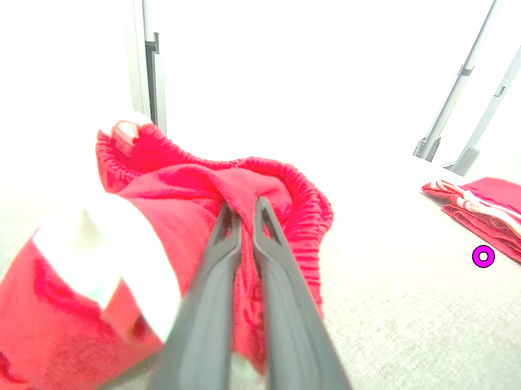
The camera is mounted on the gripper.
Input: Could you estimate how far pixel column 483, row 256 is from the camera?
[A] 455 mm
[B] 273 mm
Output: [B]
